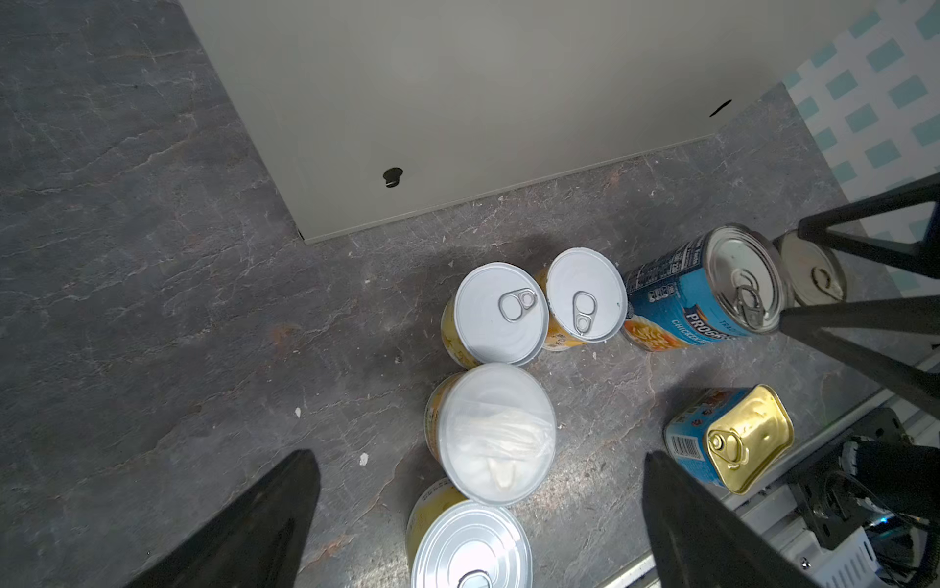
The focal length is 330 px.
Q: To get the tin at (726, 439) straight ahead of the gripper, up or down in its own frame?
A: Down.
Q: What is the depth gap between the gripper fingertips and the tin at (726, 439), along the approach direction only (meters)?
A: 0.132 m.
